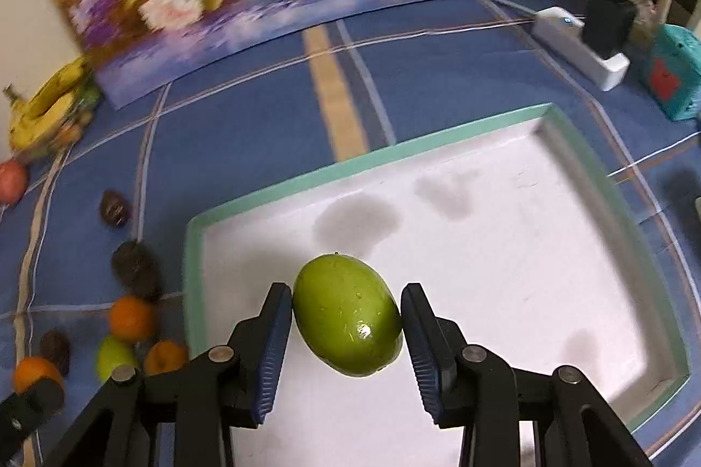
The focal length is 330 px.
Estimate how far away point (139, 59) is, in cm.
33.4
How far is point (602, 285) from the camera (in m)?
0.163
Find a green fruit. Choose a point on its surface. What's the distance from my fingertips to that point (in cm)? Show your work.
Where the fingertips would meet: pixel (346, 297), depth ≈ 12.9 cm
Green fruit: pixel (348, 314), depth ≈ 10.3 cm
Forward = object depth − fingertip depth = 10.3 − 12.9 = -2.6 cm
Right of the fingertips ≈ 0.0 cm
Down from the fingertips ≈ -0.2 cm
Total distance = √(forward² + right² + down²) = √((-2.6)² + 0.0² + (-0.2)²) = 2.6 cm
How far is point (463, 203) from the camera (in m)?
0.213
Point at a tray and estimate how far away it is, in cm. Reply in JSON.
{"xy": [534, 225], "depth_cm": 19.4}
